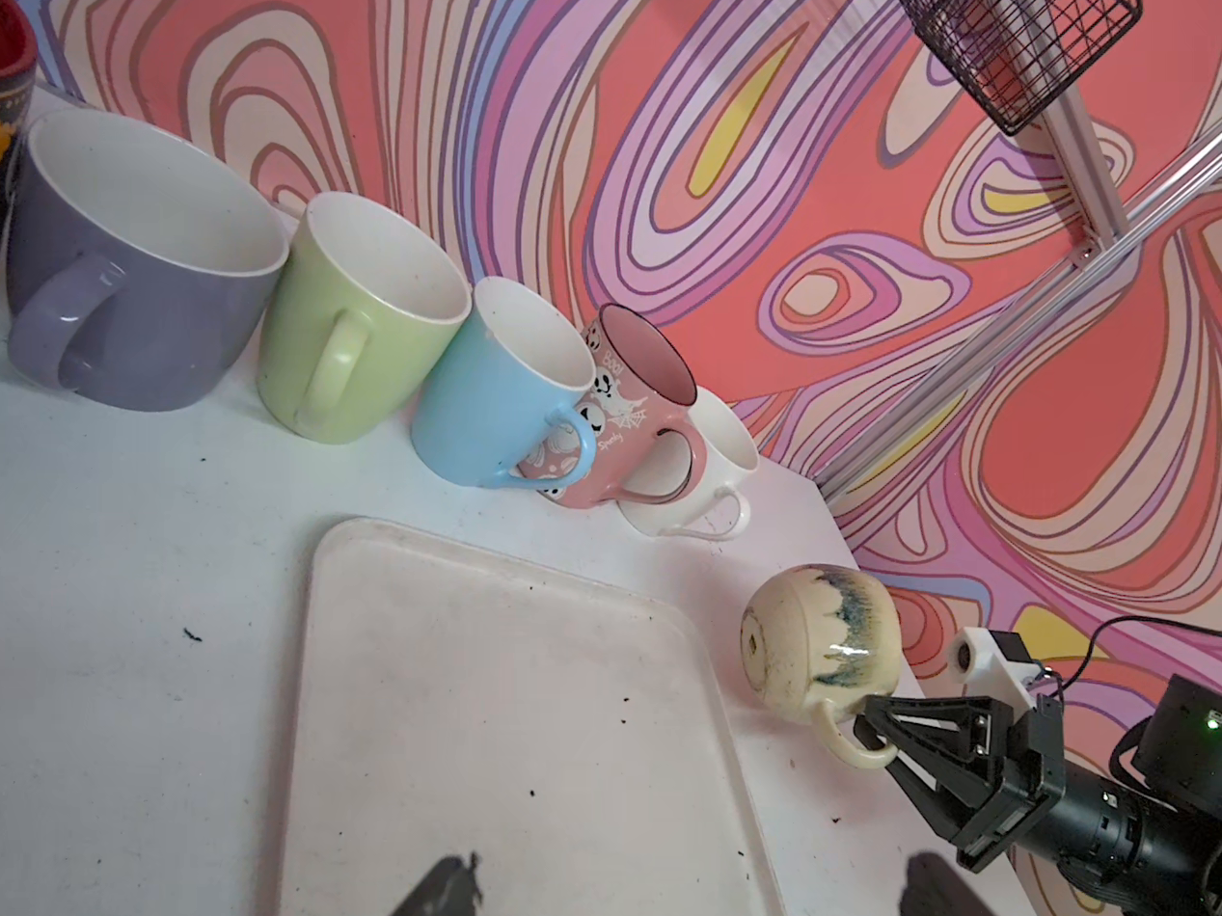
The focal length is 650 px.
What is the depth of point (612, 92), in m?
0.510
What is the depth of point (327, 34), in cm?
42.5
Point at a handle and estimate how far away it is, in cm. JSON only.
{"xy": [89, 282], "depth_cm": 23.3}
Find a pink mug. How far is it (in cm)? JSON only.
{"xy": [636, 406], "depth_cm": 42.2}
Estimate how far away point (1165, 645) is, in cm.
65.8
